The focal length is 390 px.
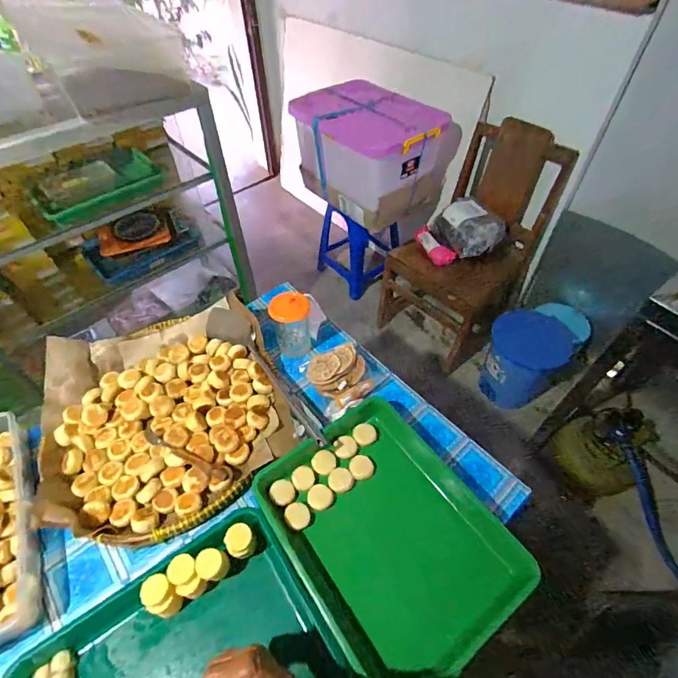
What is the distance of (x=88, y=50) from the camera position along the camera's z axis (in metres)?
0.861

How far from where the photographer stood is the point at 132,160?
1136mm

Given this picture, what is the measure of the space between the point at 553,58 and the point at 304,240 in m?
1.624

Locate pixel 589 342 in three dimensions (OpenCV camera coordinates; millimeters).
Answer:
(1029, 15, 1594)

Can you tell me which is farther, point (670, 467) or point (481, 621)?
point (670, 467)

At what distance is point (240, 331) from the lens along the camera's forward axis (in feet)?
2.655

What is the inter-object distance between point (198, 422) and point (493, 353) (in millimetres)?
1165

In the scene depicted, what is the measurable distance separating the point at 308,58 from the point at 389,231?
1.011m

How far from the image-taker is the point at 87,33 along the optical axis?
0.843 meters

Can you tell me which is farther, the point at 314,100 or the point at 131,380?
the point at 314,100

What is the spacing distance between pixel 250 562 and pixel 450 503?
0.317m

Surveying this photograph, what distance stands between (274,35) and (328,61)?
0.394 meters

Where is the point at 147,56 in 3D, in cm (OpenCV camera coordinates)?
(-43.5, -64.5, 88.5)

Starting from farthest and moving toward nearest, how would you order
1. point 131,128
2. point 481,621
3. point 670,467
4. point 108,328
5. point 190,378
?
point 108,328
point 670,467
point 131,128
point 190,378
point 481,621

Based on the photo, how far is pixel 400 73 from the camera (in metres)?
1.677

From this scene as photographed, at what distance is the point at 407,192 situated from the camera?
155.4 centimetres

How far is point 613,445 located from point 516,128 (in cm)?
111.1

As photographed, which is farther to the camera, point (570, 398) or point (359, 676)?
point (570, 398)

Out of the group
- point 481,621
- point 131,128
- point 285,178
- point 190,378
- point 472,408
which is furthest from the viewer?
point 285,178

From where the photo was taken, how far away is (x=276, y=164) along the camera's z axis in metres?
2.518

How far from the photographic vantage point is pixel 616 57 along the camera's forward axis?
110.3 centimetres

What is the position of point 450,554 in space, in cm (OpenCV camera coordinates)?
(17.1, 33.0, 59.3)

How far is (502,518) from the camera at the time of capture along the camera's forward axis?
0.611 meters
